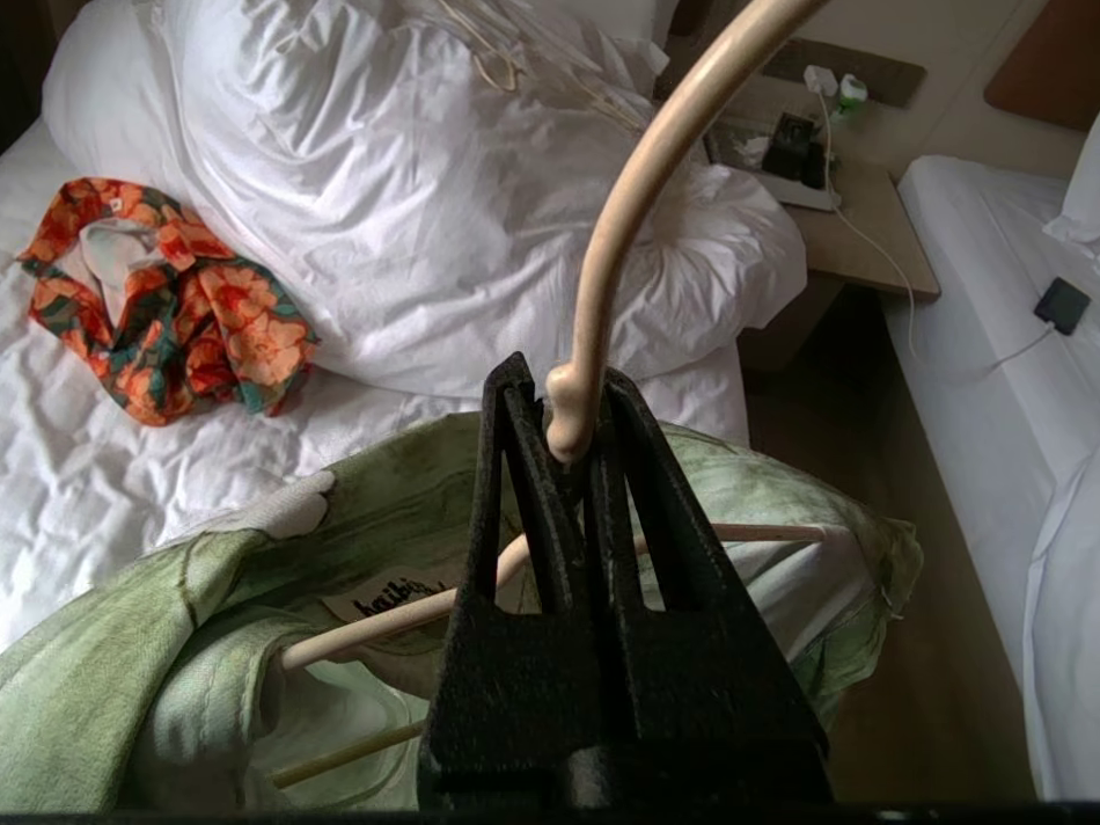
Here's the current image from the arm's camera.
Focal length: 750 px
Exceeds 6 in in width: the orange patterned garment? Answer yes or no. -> Yes.
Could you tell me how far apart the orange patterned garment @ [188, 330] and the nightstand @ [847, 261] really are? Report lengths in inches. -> It's about 49.1 in.
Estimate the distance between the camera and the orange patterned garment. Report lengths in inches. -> Around 34.5 in.
